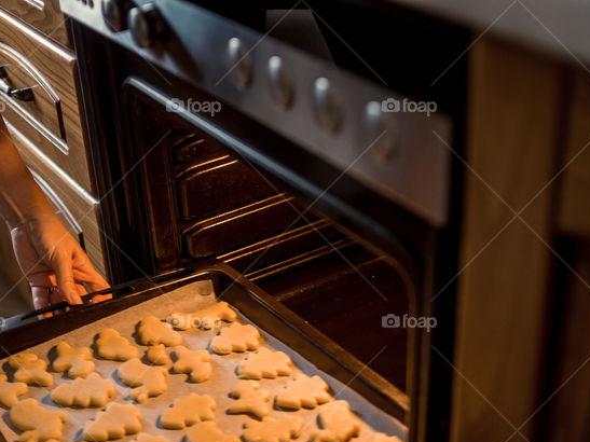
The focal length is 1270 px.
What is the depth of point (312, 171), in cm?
106.9
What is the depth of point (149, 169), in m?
1.408
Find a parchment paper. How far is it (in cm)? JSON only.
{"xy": [152, 411], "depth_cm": 133.6}
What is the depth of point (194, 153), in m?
1.431
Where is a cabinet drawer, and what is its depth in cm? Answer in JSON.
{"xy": [65, 198], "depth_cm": 164.8}
